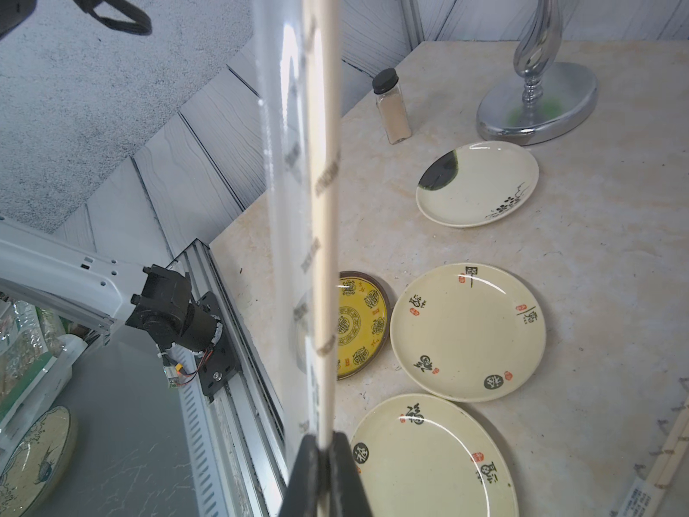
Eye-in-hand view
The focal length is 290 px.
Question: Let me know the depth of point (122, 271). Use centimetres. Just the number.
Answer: 36.0

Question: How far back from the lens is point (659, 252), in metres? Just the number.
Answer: 0.296

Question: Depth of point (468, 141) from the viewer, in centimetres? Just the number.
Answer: 48.9

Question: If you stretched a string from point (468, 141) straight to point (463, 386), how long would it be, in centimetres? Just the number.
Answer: 36.3

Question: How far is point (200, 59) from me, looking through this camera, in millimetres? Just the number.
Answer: 547

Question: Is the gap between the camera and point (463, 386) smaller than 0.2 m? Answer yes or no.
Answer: No

